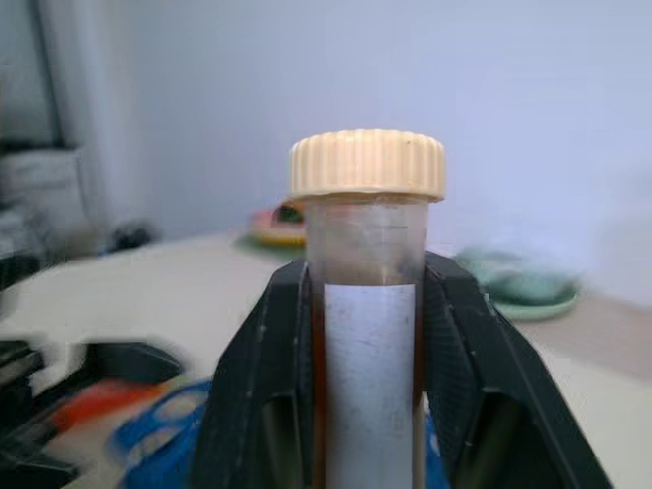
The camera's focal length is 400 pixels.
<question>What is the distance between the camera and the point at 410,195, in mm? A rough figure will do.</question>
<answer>approximately 74 millimeters</answer>
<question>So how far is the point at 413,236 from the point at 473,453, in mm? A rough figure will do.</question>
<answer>approximately 38 millimeters</answer>
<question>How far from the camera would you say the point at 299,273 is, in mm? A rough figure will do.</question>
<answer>approximately 83 millimeters</answer>
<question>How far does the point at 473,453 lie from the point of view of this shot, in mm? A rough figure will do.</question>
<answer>approximately 62 millimeters</answer>
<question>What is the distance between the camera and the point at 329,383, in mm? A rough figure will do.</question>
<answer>approximately 79 millimeters</answer>
